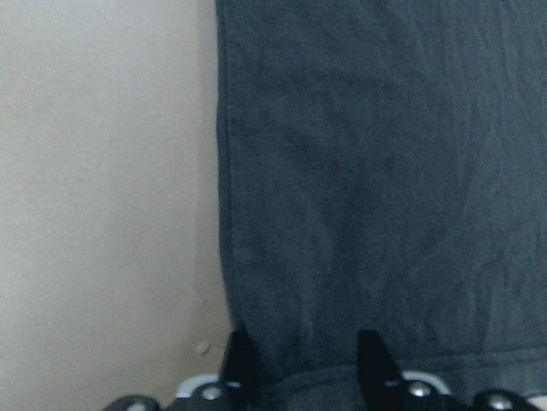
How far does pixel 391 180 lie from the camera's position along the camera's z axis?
0.193 m

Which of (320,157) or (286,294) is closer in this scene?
(286,294)

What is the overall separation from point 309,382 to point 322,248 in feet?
0.180

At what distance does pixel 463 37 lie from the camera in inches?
9.40

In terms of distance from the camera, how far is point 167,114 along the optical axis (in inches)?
7.31

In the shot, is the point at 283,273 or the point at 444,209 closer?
the point at 283,273

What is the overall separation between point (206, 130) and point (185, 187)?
29 mm

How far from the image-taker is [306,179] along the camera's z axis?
183 mm

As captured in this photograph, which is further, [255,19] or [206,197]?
[255,19]

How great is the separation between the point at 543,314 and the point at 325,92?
156mm

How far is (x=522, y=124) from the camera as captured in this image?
23.7 cm

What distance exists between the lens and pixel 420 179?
0.650 ft

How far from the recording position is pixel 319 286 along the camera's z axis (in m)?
0.173

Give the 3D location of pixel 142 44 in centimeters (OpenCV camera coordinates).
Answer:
(-6.2, -7.7, 18.8)

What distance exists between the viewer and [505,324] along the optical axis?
0.193 metres

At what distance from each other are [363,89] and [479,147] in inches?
2.95

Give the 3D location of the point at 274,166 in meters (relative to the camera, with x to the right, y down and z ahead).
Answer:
(0.000, -0.019, 0.181)

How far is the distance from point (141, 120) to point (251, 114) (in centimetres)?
5.1

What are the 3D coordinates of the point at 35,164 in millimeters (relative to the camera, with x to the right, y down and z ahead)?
(-100, -18, 166)

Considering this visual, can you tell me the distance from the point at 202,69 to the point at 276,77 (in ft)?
0.118

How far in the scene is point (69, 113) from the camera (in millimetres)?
174
